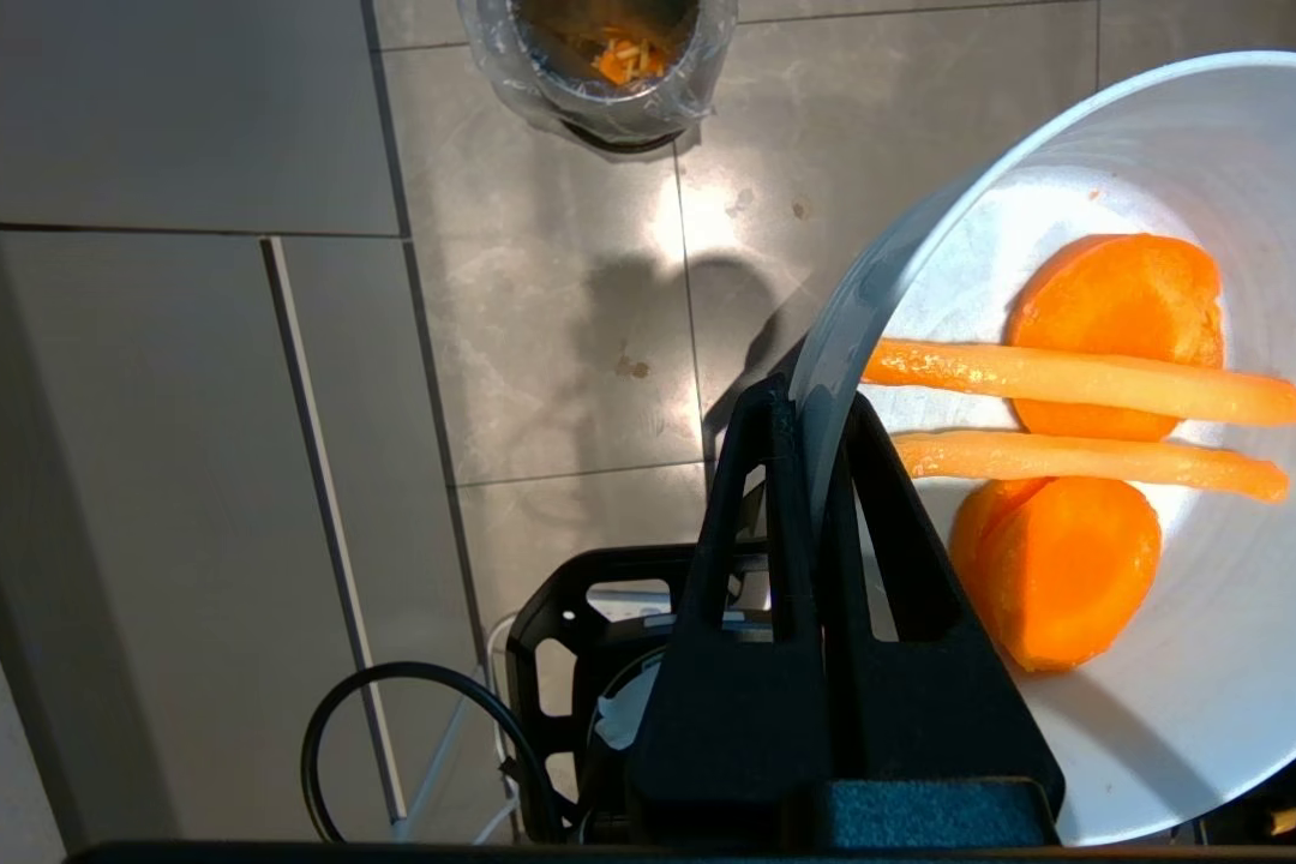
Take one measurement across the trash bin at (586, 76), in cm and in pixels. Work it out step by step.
Physical size ≈ 25.2 cm
Edge pixels: (485, 76), (717, 76)
Size in pixels = 717 - 485 = 232 px
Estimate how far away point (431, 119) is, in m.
1.024
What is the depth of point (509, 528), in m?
1.179
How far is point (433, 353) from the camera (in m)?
1.105
